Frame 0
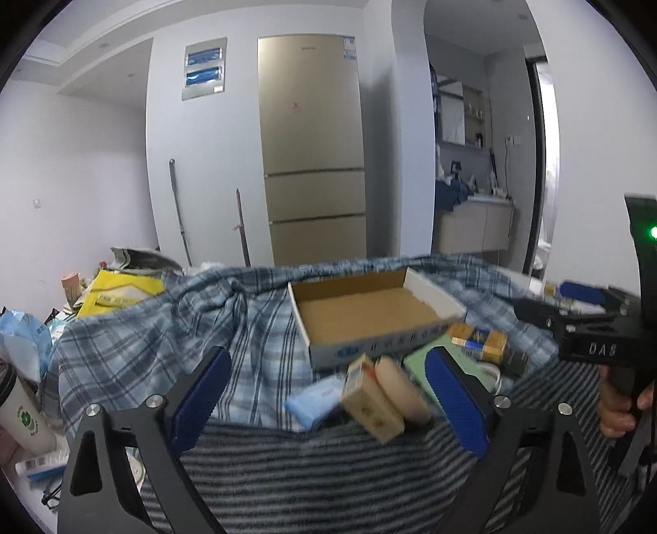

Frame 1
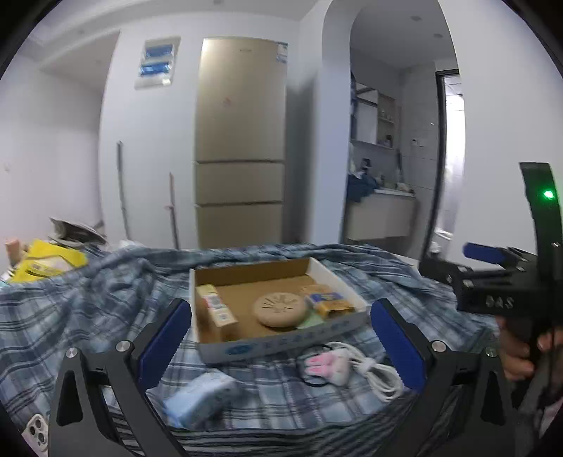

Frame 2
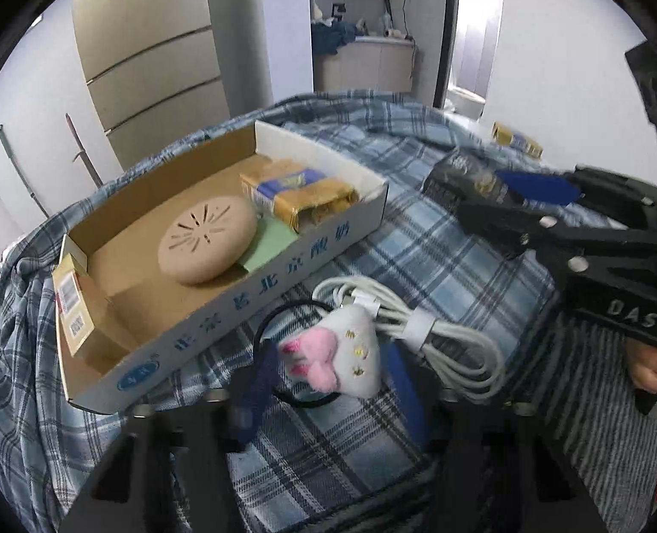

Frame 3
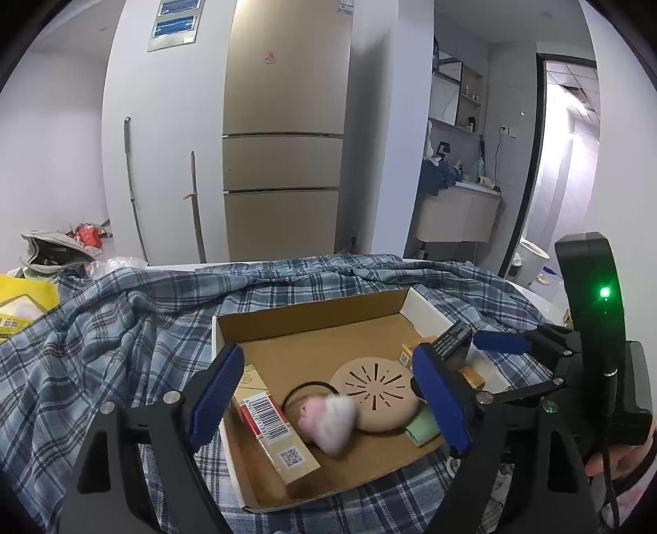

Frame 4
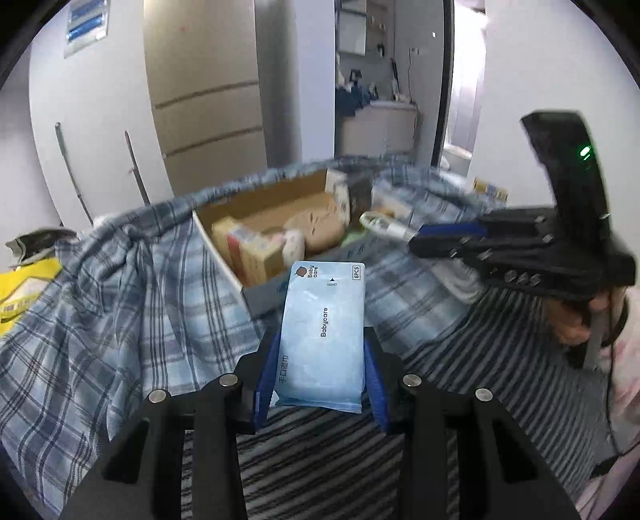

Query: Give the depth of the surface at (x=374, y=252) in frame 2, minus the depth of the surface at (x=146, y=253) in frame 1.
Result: -0.2 metres
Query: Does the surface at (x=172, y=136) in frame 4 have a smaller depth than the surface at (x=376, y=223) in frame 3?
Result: yes
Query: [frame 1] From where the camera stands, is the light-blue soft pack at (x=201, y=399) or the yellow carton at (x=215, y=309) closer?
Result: the light-blue soft pack
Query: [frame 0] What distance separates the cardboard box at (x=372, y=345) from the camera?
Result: 0.3 metres
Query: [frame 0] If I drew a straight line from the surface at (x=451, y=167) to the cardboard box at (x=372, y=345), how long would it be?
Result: 2.0 metres
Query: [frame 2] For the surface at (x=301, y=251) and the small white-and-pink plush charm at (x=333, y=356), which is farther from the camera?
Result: the surface at (x=301, y=251)
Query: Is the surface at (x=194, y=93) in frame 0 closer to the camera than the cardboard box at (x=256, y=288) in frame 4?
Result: no
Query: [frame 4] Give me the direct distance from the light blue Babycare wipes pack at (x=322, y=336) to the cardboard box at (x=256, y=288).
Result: 0.1 metres
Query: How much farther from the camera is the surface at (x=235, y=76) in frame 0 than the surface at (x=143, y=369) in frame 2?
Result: 1.1 metres
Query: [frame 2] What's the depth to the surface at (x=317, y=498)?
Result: 0.1 metres
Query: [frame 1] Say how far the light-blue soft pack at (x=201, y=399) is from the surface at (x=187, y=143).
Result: 1.7 metres
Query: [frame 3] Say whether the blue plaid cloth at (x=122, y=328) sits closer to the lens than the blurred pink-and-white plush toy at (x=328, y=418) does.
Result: no
